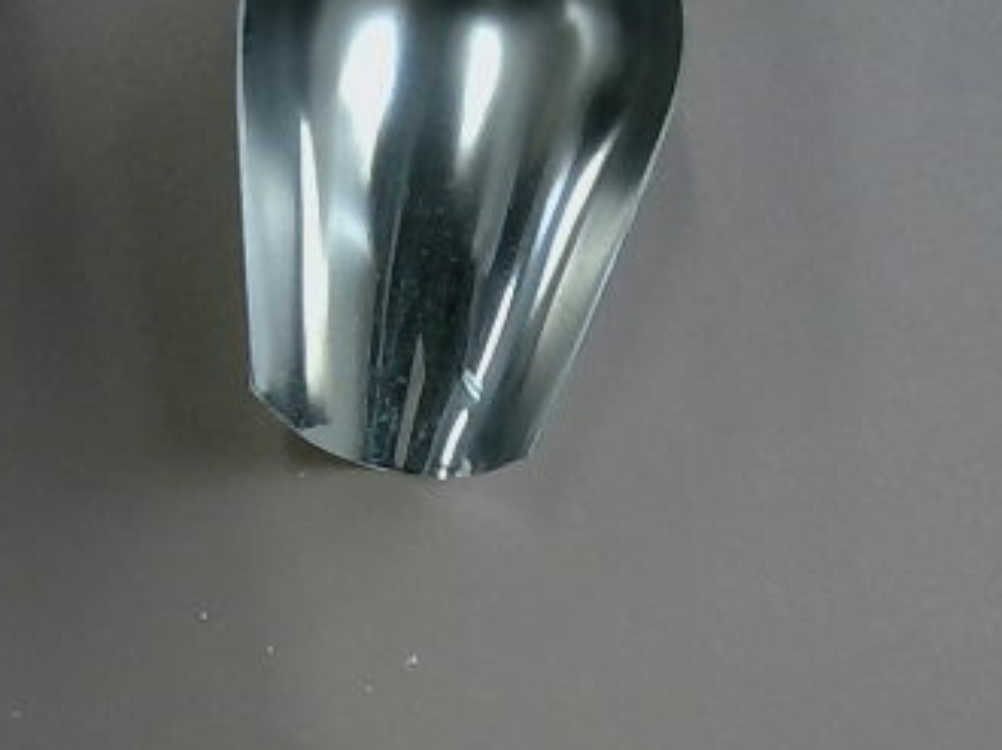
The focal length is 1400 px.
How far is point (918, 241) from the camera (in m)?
0.342
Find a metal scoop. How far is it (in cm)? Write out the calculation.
Position in the image: (460, 10)
Edges: (241, 160), (651, 160)
Size in the image = 651 - 241 = 410 px
Physical size ~ 9.2 cm
Depth = focal length * physical size / size in the image = 1400 * 9.2 / 410 = 31.4 cm
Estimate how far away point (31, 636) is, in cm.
35.4
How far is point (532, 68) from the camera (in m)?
0.319
